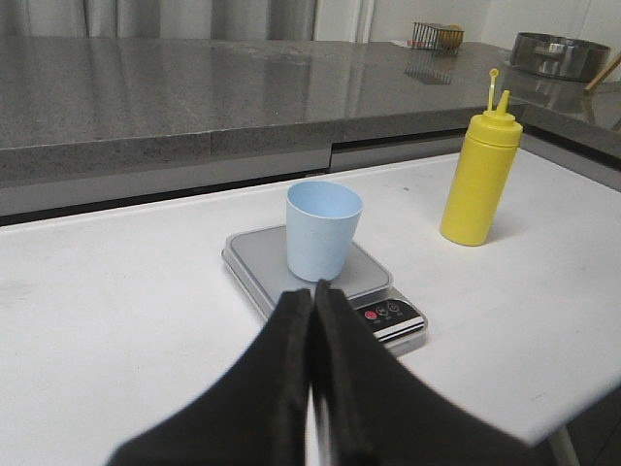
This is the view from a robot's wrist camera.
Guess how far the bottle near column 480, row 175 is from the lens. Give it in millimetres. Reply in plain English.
In camera coordinates, the bottle near column 480, row 175 has a depth of 586 millimetres.
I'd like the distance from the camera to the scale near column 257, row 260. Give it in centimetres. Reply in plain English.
Along the camera's viewing axis, the scale near column 257, row 260 is 49.4 centimetres out.
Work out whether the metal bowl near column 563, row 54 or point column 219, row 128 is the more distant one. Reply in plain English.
Measured from the camera, the farther of the metal bowl near column 563, row 54 and point column 219, row 128 is the metal bowl near column 563, row 54.
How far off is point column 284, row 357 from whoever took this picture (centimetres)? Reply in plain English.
In camera coordinates, point column 284, row 357 has a depth of 8.6 centimetres.
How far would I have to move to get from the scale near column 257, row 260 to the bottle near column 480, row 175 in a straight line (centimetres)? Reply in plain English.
Going straight from the scale near column 257, row 260 to the bottle near column 480, row 175 covers 29.5 centimetres.
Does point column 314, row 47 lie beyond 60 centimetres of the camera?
Yes.
